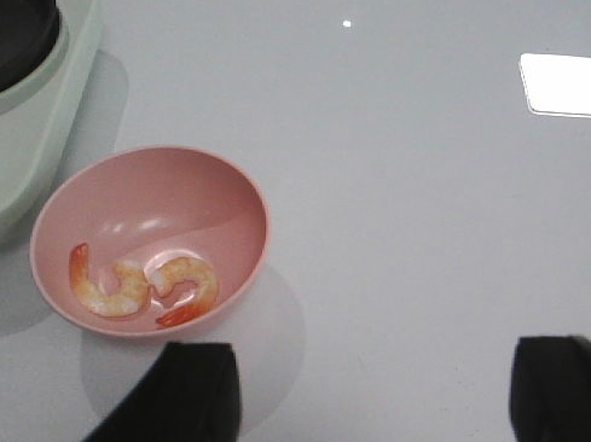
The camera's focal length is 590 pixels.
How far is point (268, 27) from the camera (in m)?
0.55
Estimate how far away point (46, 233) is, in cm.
34.8
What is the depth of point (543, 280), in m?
0.43
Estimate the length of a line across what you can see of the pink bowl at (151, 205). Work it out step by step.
Actual size ~ 13.1 cm
Edges: (30, 242), (267, 242)
Apparent size = 267 - 30 = 237 px
